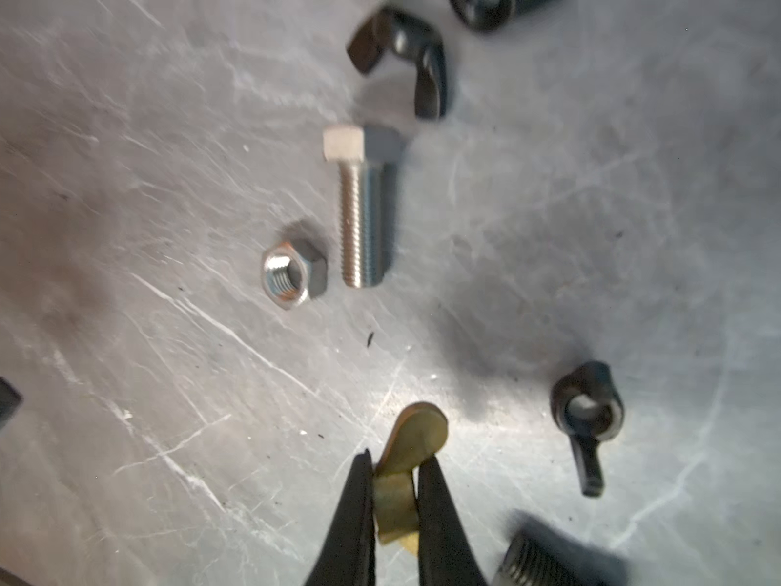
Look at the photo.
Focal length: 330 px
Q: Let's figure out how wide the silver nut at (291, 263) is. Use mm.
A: 27 millimetres
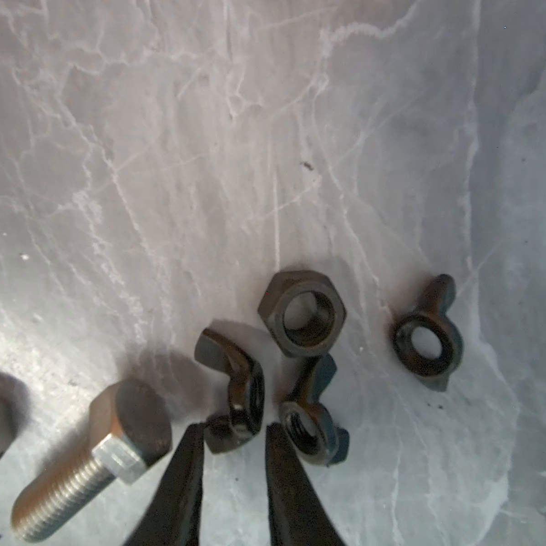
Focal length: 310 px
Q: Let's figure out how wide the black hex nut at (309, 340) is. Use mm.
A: 24 millimetres
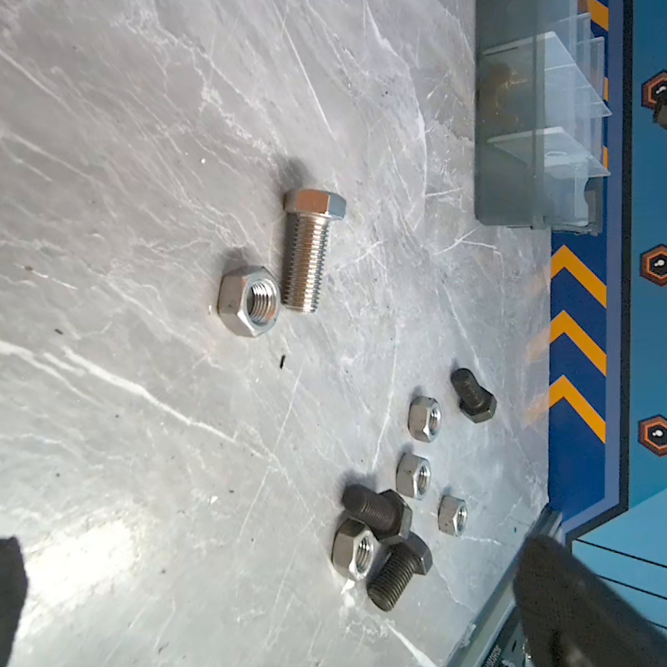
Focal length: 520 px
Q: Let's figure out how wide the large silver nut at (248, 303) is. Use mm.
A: 26 millimetres
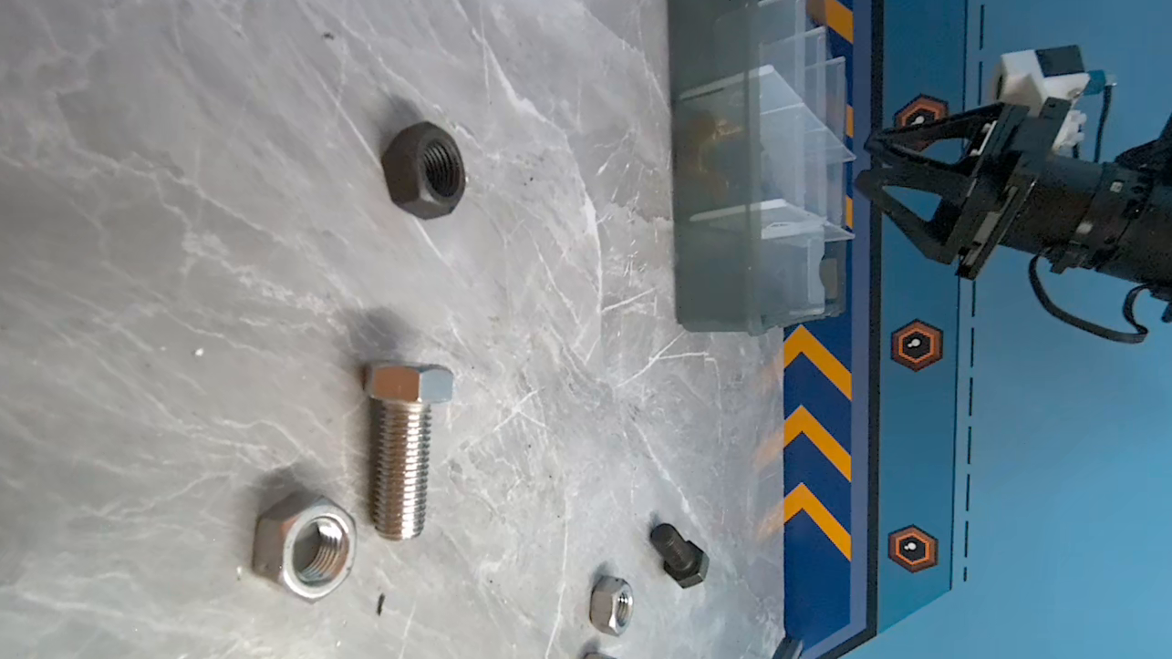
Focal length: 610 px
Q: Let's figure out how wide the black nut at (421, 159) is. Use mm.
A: 26 millimetres
